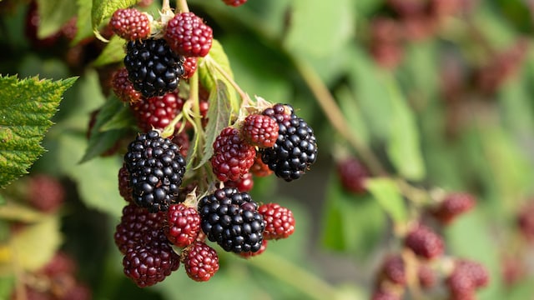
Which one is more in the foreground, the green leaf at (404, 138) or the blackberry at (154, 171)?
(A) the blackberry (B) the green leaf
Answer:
A
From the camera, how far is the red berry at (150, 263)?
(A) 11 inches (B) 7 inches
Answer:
A
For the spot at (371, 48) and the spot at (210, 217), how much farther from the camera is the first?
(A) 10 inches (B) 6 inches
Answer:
A
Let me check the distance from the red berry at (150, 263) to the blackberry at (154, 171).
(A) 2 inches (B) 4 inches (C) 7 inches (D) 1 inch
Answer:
D
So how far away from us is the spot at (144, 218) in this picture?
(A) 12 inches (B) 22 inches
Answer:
A
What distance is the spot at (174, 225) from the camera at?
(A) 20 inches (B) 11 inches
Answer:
B
